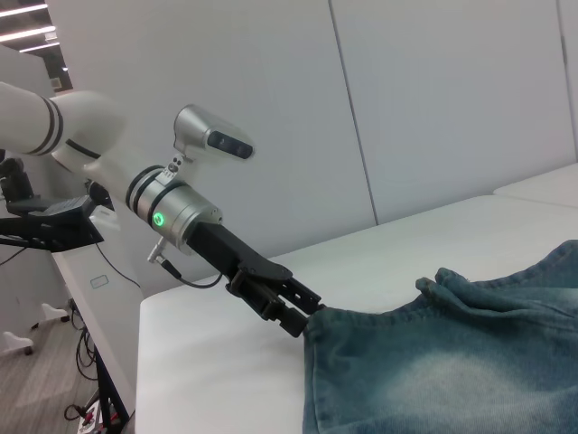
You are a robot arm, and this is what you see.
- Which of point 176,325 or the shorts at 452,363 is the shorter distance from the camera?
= shorts at 452,363
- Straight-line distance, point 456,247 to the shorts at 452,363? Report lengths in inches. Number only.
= 12.0
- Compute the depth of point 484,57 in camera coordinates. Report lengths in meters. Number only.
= 0.902
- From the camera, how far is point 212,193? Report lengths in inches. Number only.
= 33.0
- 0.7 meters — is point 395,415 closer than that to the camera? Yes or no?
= Yes.
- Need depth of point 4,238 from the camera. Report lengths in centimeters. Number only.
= 140.0
